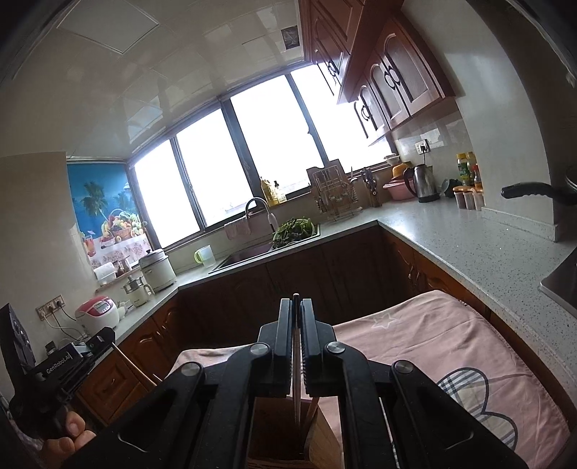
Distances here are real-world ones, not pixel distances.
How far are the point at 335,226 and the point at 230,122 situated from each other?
1420 millimetres

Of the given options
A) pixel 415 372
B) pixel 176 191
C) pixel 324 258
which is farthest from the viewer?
pixel 176 191

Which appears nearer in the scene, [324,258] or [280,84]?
[324,258]

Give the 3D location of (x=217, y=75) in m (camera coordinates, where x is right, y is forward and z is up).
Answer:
(-0.630, 1.358, 1.430)

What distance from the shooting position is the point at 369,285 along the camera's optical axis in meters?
1.287

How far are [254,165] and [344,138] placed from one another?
0.846 meters

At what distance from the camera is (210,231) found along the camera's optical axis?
6.643 ft

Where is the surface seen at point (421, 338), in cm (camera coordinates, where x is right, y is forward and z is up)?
(25.3, 36.1, -18.1)

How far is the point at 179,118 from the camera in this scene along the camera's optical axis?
5.832ft

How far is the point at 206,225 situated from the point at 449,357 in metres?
2.199

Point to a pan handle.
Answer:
[530, 189]

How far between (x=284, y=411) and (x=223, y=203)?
205.5cm

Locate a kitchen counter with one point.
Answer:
[469, 238]

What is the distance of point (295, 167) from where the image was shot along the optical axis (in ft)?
6.176

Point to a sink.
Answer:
[249,253]

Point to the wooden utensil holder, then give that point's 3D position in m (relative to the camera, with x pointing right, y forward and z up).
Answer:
[321, 433], at (0.030, 0.172, -0.196)

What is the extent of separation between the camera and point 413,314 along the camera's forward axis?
43.8cm

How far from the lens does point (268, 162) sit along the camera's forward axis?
190.1 centimetres

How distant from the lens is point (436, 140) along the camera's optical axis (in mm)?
1033

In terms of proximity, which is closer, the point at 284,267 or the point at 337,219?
the point at 284,267

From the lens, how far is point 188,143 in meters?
1.917
